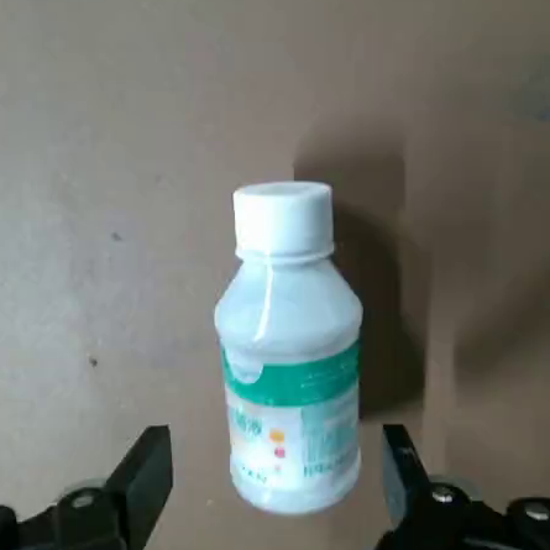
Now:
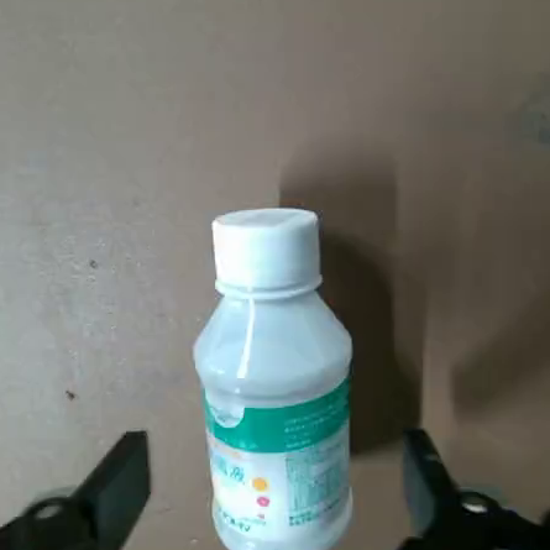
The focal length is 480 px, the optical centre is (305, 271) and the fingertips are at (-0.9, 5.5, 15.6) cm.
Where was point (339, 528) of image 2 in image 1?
[349, 480]
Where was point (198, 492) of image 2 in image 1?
[218, 450]
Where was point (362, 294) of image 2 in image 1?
[371, 264]
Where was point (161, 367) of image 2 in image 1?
[180, 335]
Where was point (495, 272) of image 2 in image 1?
[496, 242]
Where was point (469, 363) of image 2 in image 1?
[471, 328]
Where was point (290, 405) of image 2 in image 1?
[305, 362]
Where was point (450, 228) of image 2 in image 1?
[454, 201]
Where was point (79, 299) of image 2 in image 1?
[103, 271]
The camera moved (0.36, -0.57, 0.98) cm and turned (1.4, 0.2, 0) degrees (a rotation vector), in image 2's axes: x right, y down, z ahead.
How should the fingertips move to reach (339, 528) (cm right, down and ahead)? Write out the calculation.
Same point in image 1: (349, 480)
Lens distortion: small
Corrected for the turn = (349, 480) rotated by (-1.4, -0.2, 0) degrees = (348, 494)
Parallax in y = 494 - 528 = -34 px
Pixels from centre = 494 - 271 = 223 px
Depth = (focal length * move down - pixels from centre * move ahead) / parallax = (480 * (-0.57) - 223 * 0.98) / (-34) = (-273.6 - 218.54) / (-34) = -492.14 / (-34) = 14.5 cm
Right of the camera = (x - centre x) * depth / focal length = (339 - 305) * 14.5 / 480 = 1.0 cm
Down from the camera = (y - centre y) * depth / focal length = (528 - 271) * 14.5 / 480 = 7.8 cm
Offset = (right, down, depth) - fingertips = (1.0, 7.8, 14.5) - (-0.9, 5.5, 15.6) = (1.9, 2.3, -1.1) cm
If I closed now, would that point be between the fingertips? no
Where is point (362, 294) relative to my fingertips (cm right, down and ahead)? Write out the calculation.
Same point in image 1: (371, 264)
Lens distortion: small
Corrected for the turn = (371, 264) rotated by (-1.4, -0.2, 0) degrees = (369, 276)
Parallax in y = 276 - 294 = -18 px
Pixels from centre = 276 - 271 = 5 px
Depth = (focal length * move down - pixels from centre * move ahead) / parallax = (480 * (-0.57) - 5 * 0.98) / (-18) = (-273.6 - 4.9) / (-18) = -278.5 / (-18) = 15.5 cm
Right of the camera = (x - centre x) * depth / focal length = (362 - 305) * 15.5 / 480 = 1.8 cm
Down from the camera = (y - centre y) * depth / focal length = (294 - 271) * 15.5 / 480 = 0.7 cm
Offset = (right, down, depth) - fingertips = (1.8, 0.7, 15.5) - (-0.9, 5.5, 15.6) = (2.7, -4.8, -0.1) cm
If I closed now, would that point be between the fingertips? no
